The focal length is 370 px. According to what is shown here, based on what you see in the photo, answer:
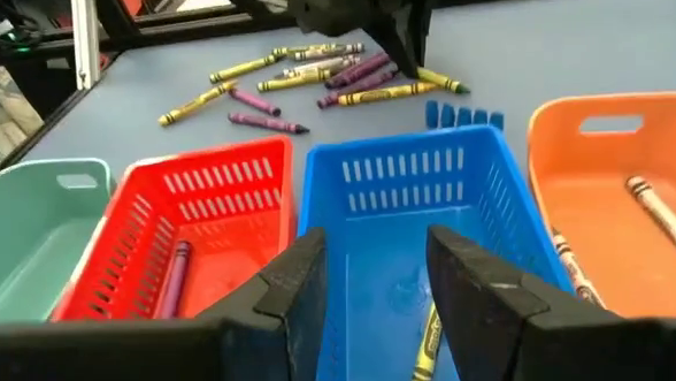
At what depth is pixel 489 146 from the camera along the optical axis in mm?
213

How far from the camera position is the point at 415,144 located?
0.22 m

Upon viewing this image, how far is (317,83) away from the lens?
1.281 feet

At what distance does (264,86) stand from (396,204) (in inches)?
8.67

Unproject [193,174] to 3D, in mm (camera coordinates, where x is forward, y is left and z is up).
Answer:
(254, 98, 11)

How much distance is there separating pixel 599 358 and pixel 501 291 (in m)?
0.02

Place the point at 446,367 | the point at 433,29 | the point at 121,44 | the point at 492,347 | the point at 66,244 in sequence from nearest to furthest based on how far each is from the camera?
the point at 492,347 < the point at 446,367 < the point at 66,244 < the point at 433,29 < the point at 121,44

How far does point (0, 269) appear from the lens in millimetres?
262

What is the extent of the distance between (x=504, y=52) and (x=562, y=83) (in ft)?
0.24

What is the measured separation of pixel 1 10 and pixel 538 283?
2.710ft

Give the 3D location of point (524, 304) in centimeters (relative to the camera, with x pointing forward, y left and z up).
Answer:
(6.2, -3.1, -1.9)

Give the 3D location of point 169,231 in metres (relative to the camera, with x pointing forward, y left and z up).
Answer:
(0.266, 0.119, -0.029)

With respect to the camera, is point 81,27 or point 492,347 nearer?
point 492,347

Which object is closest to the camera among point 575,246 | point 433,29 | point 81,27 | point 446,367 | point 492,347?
point 492,347

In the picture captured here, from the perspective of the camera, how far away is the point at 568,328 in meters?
0.05

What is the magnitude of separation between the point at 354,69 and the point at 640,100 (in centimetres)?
24.1

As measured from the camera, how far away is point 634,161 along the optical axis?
0.752 ft

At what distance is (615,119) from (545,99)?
7.4 centimetres

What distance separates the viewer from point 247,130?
1.162 feet

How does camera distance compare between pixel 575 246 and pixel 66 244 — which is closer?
pixel 575 246

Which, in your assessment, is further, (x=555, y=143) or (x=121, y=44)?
(x=121, y=44)

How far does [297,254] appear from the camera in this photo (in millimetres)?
84

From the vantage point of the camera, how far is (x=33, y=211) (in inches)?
11.05
